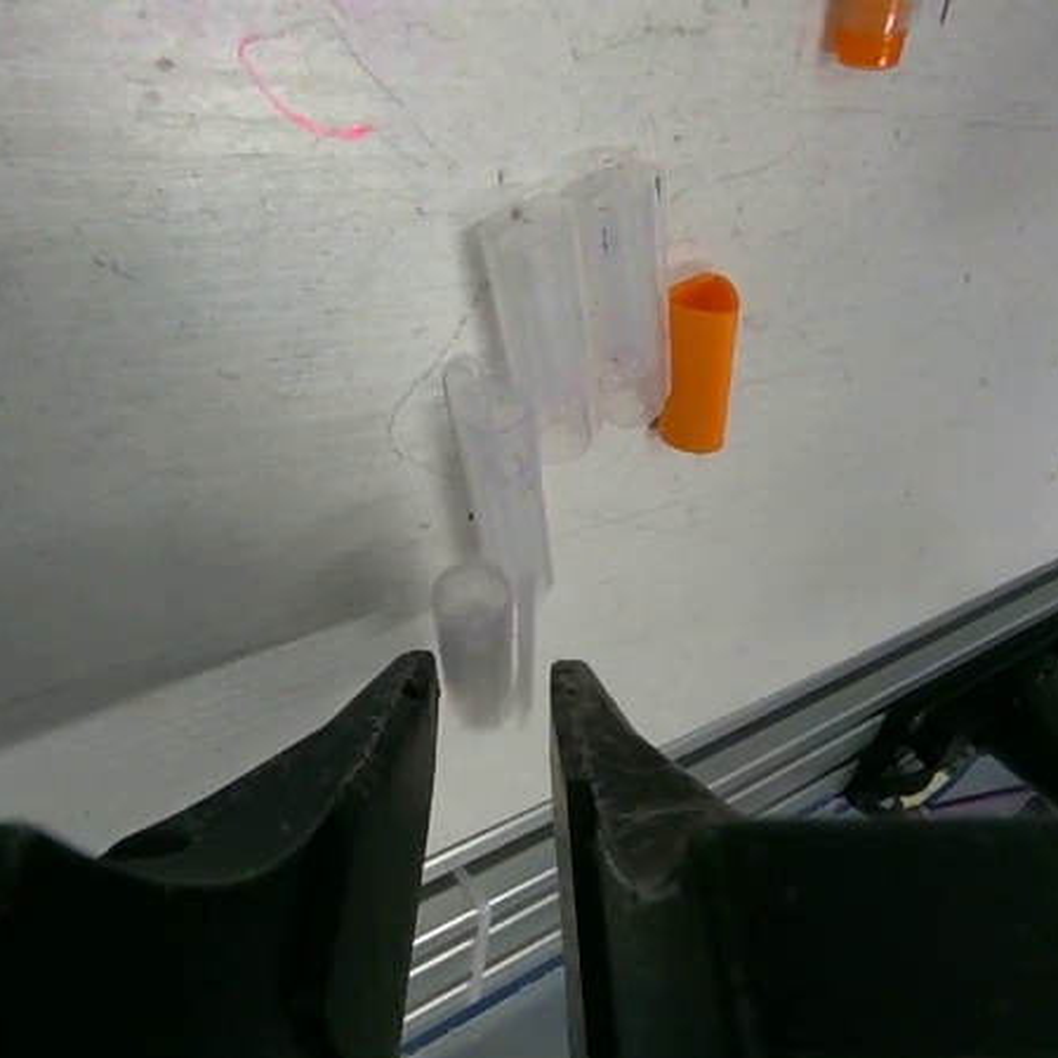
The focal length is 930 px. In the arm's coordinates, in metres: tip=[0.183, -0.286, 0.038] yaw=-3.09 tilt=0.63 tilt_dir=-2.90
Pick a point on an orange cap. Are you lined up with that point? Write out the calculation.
Orange cap: pixel (701, 305)
Going straight down, the gripper lands at: (414, 591)
Error right in the picture ≈ 0.055 m
Error up in the picture ≈ 0.040 m
Picture right, in the arm's axes = (cos(yaw), sin(yaw)) = (cos(-3.09), sin(-3.09)) = (-0.999, -0.052)
Picture up, in the arm's axes = (-sin(yaw), cos(yaw)) = (0.052, -0.999)
Move = error right × picture right + error up × picture up = 0.055 × (-0.999, -0.052) + 0.040 × (0.052, -0.999) = (-0.053, -0.043) m
Target = tip + move = (0.183, -0.286) + (-0.053, -0.043) = (0.130, -0.329) m
Length of the move = √((-0.053)² + (-0.043)²) = 0.068 m
Lined up (within 0.02 m)? 0.068 ≥ 0.02, so no
